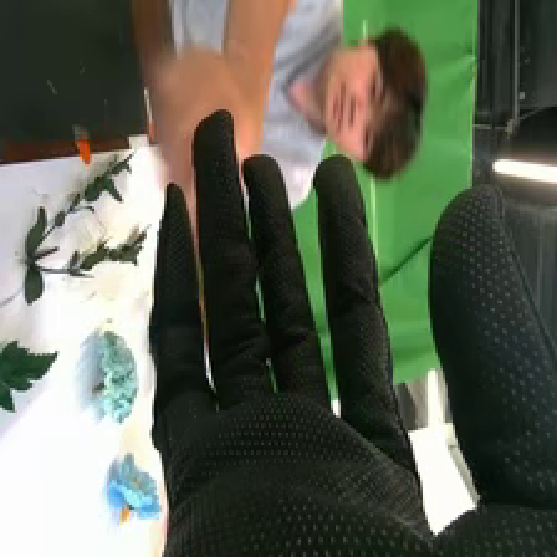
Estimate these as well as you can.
depth reading for the blue flower at column 133, row 488 (cm) = 24.4
distance from camera to the surface at column 78, row 361 (cm) = 22.0
the leafy sprig at column 36, row 232 / the blue flower at column 133, row 488 distance (cm) = 13.8
how much farther the pale teal flower at column 115, row 376 is than the leafy sprig at column 36, row 232 (cm) = 3.9
estimated 3D distance, the surface at column 113, row 55 to the pale teal flower at column 115, row 376 (cm) = 19.2
nearest to cam (the surface at column 13, row 334|the surface at column 113, row 55) = surface at column 13, row 334
